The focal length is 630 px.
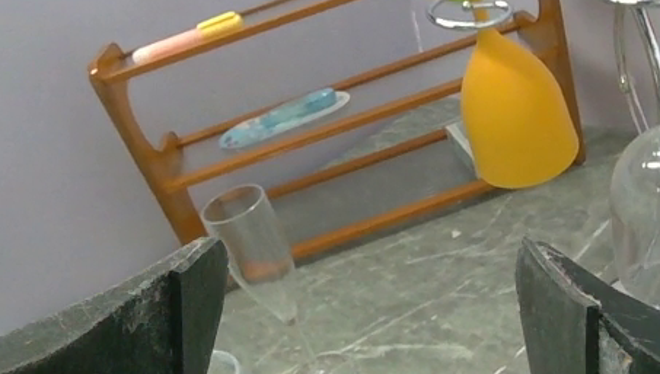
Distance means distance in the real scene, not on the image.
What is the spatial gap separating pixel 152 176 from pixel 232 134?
125mm

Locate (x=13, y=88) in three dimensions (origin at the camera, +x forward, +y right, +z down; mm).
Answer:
(780, -369, -117)

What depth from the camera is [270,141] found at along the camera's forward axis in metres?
0.74

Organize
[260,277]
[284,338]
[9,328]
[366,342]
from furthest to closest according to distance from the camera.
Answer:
[9,328] → [284,338] → [366,342] → [260,277]

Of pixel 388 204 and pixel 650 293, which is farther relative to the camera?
pixel 388 204

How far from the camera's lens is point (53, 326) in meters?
0.10

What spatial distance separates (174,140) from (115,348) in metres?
0.75

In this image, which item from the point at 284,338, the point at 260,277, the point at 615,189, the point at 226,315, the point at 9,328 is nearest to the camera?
the point at 615,189

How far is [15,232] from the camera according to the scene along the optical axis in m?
0.82

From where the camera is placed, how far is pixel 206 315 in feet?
0.45

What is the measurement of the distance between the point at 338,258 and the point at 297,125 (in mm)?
167

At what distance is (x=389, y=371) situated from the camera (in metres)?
0.59

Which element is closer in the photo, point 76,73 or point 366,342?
point 366,342

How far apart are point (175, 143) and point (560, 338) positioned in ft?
2.50

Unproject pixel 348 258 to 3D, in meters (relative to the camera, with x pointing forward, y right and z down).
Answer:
(0.764, 0.025, 0.085)

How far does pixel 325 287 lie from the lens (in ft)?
2.40

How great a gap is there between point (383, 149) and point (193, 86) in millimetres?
282

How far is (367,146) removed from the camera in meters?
0.95

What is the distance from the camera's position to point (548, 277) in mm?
113

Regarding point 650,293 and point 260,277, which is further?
point 260,277

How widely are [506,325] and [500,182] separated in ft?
0.56

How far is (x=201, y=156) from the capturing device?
2.561ft

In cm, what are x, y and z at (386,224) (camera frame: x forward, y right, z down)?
(76.8, 7.1, 4.6)
